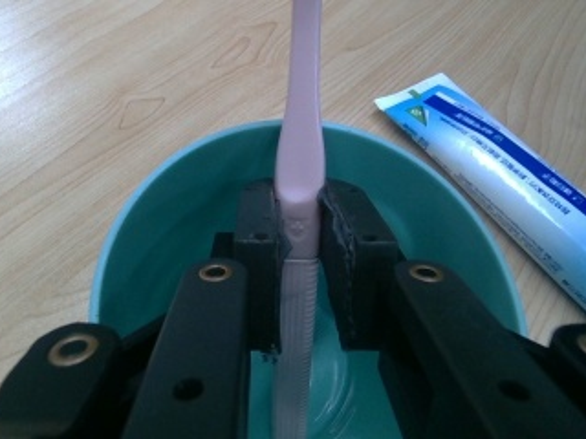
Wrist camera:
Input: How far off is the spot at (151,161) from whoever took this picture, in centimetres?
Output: 20.1 centimetres
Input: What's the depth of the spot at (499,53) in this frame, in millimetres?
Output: 290 millimetres
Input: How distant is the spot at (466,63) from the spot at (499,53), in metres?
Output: 0.032 metres
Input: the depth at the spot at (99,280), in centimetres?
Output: 6.6 centimetres
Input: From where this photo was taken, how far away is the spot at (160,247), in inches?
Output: 3.9 inches
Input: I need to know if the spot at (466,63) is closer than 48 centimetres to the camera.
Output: Yes
